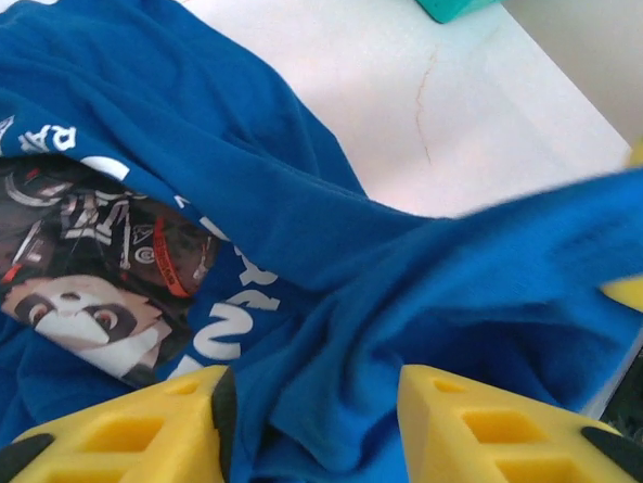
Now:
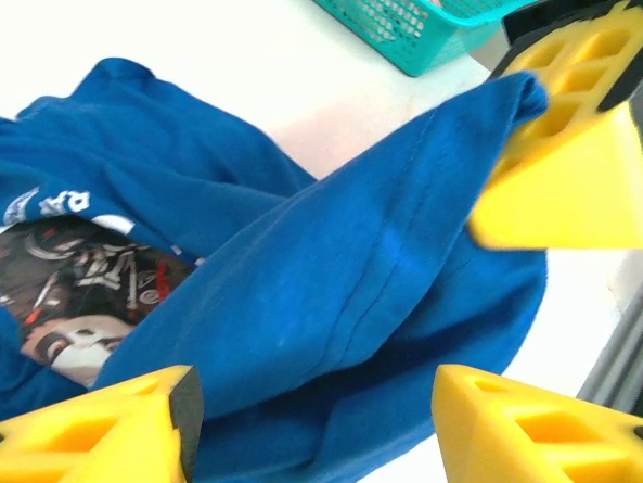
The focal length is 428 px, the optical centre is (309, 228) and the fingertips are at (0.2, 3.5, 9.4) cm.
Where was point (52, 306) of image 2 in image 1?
[34, 262]
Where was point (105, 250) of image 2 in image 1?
[97, 197]
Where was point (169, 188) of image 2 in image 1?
[172, 132]
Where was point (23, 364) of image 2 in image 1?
[4, 322]
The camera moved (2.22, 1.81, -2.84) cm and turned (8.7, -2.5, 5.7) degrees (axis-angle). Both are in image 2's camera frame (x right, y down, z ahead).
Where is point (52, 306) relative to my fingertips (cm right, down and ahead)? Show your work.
In image 1: (34, 262)
Lens distortion: small
Without the rotation = (34, 262) rotated by (-8.7, 2.5, -5.7) degrees = (60, 353)
Shift in y = 353 - 306 = 47 px
Pixels from centre = 353 - 228 = 125 px
Depth = (focal length * move down - pixels from centre * move ahead) / shift = (428 * 1.81 - 125 * (-2.84)) / 47 = (774.68 - (-355)) / 47 = 1129.68 / 47 = 24.0 cm
Right of the camera: about -14.6 cm
Down from the camera: about 4.4 cm
Offset = (right, down, depth) - fingertips = (-14.6, 4.4, 24.0) - (0.2, 3.5, 9.4) = (-14.8, 0.9, 14.6) cm
Between the fingers? no
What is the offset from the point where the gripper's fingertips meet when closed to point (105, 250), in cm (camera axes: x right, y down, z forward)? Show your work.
In image 1: (97, 197)
Lens distortion: small
Without the rotation = (97, 197) rotated by (-8.7, 2.5, -5.7) degrees = (120, 282)
Shift in y = 282 - 250 = 32 px
Pixels from centre = 282 - 228 = 54 px
Depth = (focal length * move down - pixels from centre * move ahead) / shift = (428 * 1.81 - 54 * (-2.84)) / 32 = (774.68 - (-153.36)) / 32 = 928.04 / 32 = 29.0 cm
Right of the camera = (x - centre x) * depth / focal length = (105 - 309) * 29.0 / 428 = -13.8 cm
Down from the camera = (y - centre y) * depth / focal length = (250 - 228) * 29.0 / 428 = 1.5 cm
Offset = (right, down, depth) - fingertips = (-13.8, 1.5, 29.0) - (0.2, 3.5, 9.4) = (-14.0, -2.0, 19.6) cm
Between the fingers? no
